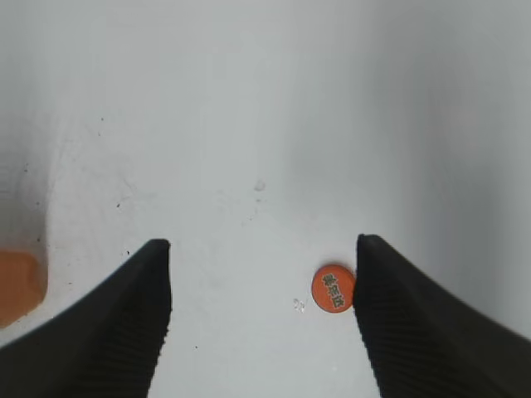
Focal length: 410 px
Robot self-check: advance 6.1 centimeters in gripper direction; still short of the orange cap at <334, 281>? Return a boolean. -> True
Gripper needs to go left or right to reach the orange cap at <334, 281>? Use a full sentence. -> With the gripper as reference, the orange cap at <334, 281> sits to the right.
